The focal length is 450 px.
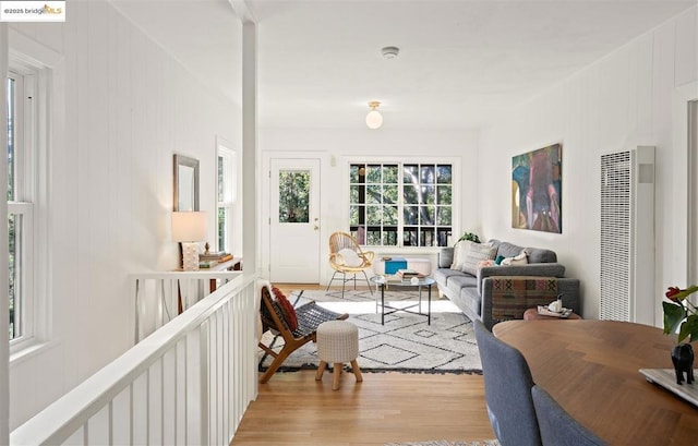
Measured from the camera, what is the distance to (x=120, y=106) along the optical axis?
3.00 m

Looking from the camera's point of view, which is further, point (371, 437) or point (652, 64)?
point (652, 64)

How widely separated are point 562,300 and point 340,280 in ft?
12.7

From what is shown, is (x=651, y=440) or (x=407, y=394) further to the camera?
(x=407, y=394)

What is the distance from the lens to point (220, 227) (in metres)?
5.68

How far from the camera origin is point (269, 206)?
727 centimetres

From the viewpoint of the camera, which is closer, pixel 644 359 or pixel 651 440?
pixel 651 440

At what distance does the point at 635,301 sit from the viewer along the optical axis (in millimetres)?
3125

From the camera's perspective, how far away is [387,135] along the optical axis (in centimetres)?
727

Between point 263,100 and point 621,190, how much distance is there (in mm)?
3841

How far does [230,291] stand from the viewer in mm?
2418

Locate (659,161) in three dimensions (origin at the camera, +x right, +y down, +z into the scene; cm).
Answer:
(213, -42, 311)

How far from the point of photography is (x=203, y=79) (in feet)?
14.9

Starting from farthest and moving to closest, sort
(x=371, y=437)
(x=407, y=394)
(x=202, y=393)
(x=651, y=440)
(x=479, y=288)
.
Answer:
(x=479, y=288) > (x=407, y=394) > (x=371, y=437) > (x=202, y=393) > (x=651, y=440)

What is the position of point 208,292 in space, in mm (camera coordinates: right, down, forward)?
(-1155, 575, 3732)

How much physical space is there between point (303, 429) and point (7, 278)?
6.99ft

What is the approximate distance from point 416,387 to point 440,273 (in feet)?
9.52

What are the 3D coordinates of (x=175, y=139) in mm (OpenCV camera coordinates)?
(-1531, -739, 3984)

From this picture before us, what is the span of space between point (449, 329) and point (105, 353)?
10.3 feet

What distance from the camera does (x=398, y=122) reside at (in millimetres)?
6633

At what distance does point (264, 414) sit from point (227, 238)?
133 inches

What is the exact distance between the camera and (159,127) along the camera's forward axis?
3641mm

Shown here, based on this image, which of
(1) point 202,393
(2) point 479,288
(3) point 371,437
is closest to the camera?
(1) point 202,393
